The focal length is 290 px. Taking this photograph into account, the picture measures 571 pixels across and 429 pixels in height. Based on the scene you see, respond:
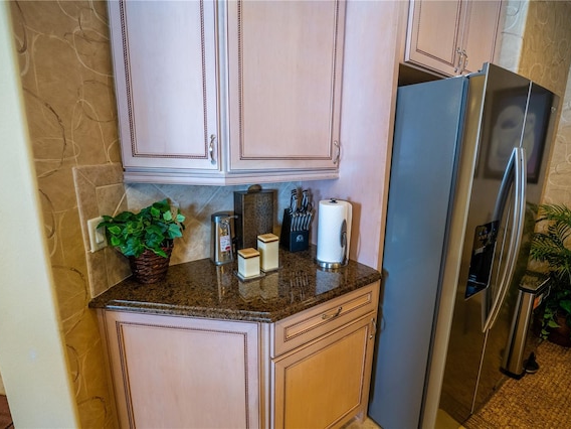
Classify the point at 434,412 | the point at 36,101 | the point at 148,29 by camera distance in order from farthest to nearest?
the point at 434,412, the point at 148,29, the point at 36,101

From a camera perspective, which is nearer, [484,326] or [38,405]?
[38,405]

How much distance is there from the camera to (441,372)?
4.12 feet

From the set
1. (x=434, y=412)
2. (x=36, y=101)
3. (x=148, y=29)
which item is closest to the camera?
(x=36, y=101)

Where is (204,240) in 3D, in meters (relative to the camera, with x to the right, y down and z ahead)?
(-0.42, 0.13, 1.53)

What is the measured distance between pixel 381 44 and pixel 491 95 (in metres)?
0.48

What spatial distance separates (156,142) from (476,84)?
1.20 meters

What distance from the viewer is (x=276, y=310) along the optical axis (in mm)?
1057

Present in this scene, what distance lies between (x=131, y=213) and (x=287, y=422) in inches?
41.7

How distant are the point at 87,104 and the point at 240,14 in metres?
0.63

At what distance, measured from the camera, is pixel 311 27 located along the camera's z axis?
1.23 m

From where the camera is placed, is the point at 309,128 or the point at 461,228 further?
the point at 309,128

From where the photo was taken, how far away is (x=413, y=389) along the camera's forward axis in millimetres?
1369

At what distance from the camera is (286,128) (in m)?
1.26

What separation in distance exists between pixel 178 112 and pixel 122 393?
44.5 inches

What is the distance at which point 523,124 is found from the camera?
119 centimetres

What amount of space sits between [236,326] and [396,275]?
785 millimetres

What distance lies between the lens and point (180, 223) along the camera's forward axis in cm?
133

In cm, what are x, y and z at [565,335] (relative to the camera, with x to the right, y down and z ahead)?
(216, 93, 219)

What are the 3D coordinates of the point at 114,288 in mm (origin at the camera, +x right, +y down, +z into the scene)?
(-685, 295, 1186)

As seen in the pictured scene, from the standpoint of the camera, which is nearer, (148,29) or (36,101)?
(36,101)

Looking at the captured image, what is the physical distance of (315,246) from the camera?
172 centimetres

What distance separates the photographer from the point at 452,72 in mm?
1401
